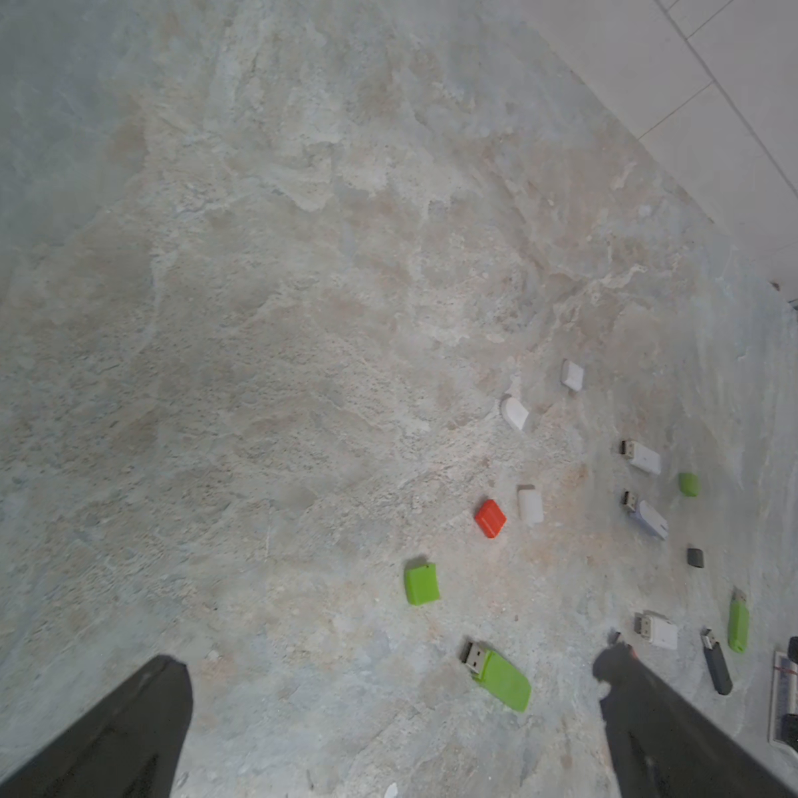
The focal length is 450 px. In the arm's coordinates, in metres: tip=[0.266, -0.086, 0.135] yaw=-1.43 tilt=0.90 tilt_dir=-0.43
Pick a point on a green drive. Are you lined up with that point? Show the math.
Green drive: at (498, 674)
Where the gripper would land if lowered vertically: (242, 609)
Gap right in the image ≈ 0.144 m
Gap up in the image ≈ -0.043 m
Image right, in the arm's axes = (cos(yaw), sin(yaw)) = (cos(-1.43), sin(-1.43)) = (0.140, -0.990)
Image up, in the arm's axes = (-sin(yaw), cos(yaw)) = (0.990, 0.140)
Move = gap right · image right + gap up · image up = 0.144 · (0.140, -0.990) + (-0.043) · (0.990, 0.140) = (-0.022, -0.149) m
Goal = tip + move = (0.266, -0.086) + (-0.022, -0.149) = (0.244, -0.235) m
Length of the move = √((-0.022)² + (-0.149)²) = 0.151 m
Lined up (within 0.02 m)? 0.151 ≥ 0.02, so no
